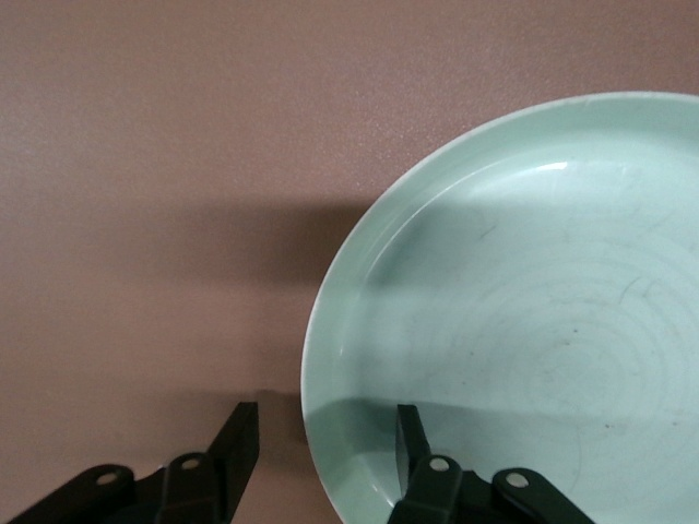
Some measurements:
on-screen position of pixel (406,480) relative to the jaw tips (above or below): below
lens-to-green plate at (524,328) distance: 0.14 metres
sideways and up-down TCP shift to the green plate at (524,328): 0.07 metres to the right and 0.04 metres up
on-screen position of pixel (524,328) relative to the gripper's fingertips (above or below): above
